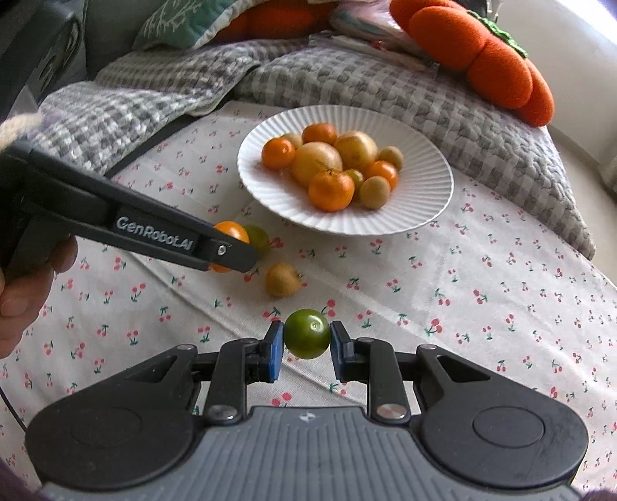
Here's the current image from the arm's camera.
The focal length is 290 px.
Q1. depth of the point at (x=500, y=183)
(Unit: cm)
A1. 29.8

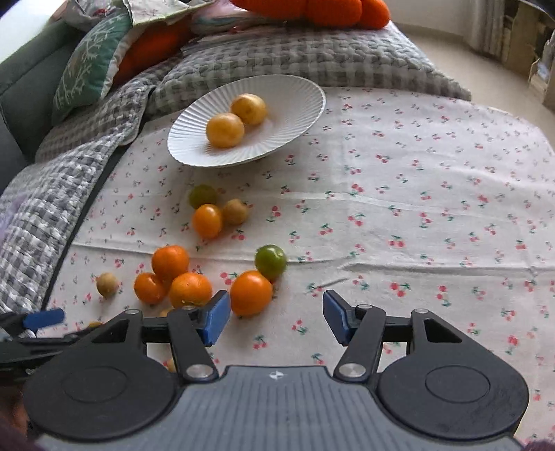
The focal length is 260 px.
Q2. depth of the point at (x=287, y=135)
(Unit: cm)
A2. 27.4

